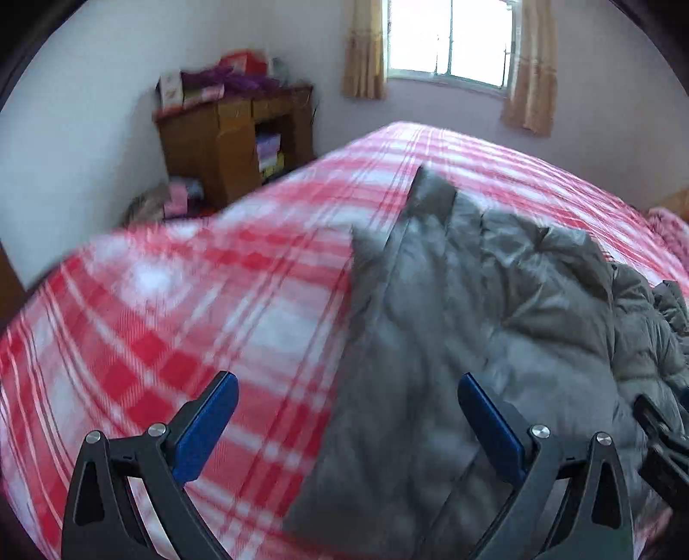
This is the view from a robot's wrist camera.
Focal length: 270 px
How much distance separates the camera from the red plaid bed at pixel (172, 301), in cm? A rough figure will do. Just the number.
19

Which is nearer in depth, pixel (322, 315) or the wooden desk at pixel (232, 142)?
pixel (322, 315)

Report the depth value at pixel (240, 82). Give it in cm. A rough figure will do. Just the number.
104

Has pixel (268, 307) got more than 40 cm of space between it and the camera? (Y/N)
N

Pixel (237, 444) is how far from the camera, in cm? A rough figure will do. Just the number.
12

